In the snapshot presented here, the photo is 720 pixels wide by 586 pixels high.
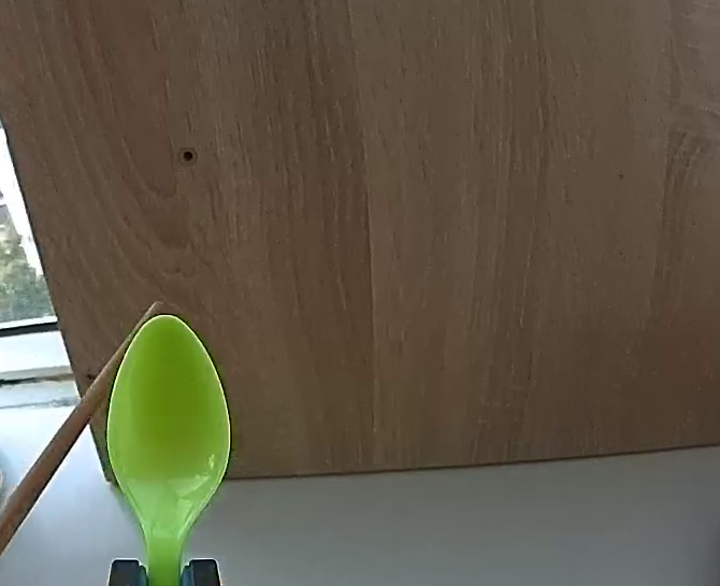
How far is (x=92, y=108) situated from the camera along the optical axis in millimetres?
291

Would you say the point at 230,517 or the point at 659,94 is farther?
the point at 230,517

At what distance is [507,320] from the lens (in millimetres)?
366

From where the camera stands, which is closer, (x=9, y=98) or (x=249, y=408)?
(x=9, y=98)

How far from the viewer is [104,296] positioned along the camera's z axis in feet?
1.100

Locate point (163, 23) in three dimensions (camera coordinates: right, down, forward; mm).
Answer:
(-81, -127, 278)

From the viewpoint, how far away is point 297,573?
34.7 cm

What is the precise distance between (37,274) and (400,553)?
1.110 ft

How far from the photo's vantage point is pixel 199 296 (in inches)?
13.44

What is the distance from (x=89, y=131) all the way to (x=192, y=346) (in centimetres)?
21.0

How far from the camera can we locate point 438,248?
343 mm

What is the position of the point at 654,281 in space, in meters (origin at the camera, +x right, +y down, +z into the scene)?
(0.175, -0.013, 0.363)

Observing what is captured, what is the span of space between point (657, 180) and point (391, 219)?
0.498 ft

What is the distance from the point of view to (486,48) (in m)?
0.299

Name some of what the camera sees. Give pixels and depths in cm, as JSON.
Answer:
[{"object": "counter", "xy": [552, 543], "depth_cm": 36.5}, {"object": "green spoon", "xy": [170, 425], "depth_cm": 12.4}]

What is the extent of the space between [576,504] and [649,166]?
0.671 ft

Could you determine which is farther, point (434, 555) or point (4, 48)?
point (434, 555)

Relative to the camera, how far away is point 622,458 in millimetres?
419
